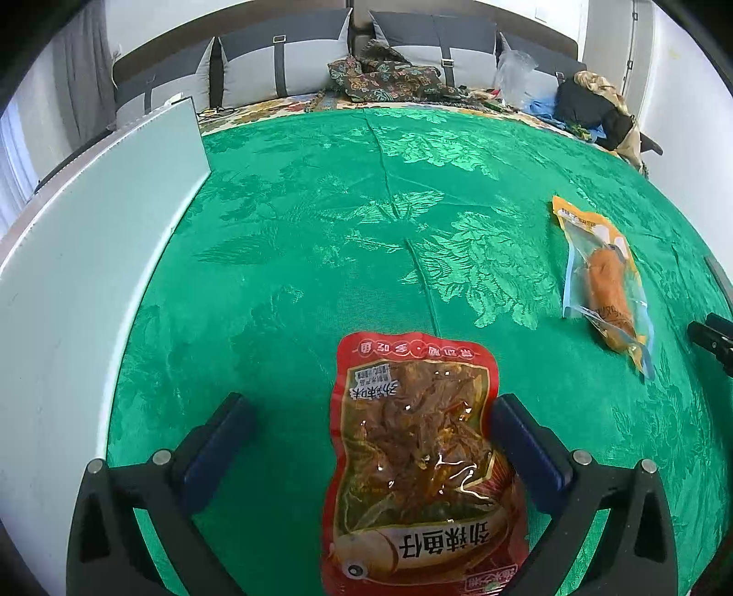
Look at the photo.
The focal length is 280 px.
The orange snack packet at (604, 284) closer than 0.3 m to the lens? Yes.
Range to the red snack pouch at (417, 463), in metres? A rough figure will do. 0.10
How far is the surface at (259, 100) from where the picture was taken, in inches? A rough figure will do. 33
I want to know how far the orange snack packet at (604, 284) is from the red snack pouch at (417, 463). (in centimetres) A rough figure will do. 16
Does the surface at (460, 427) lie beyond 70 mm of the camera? Yes.
